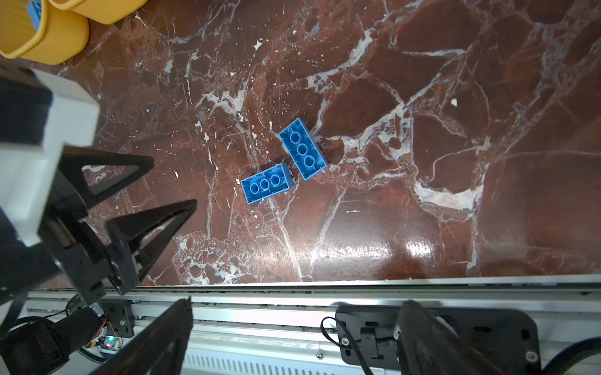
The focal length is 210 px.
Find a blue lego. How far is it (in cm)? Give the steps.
Position in the image: (301, 147)
Opposite edges: (288, 125), (316, 173)
Apparent size = √((316 - 288)² + (173 - 125)²) = 56 px
Real size ≈ 6.5 cm
Depth = focal length × real size / apparent size = 210 × 6.5 / 56 = 24.4 cm
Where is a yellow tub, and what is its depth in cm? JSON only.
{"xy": [51, 44], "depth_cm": 34.9}
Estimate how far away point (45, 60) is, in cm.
38.4
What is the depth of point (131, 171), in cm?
22.7
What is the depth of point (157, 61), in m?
0.339
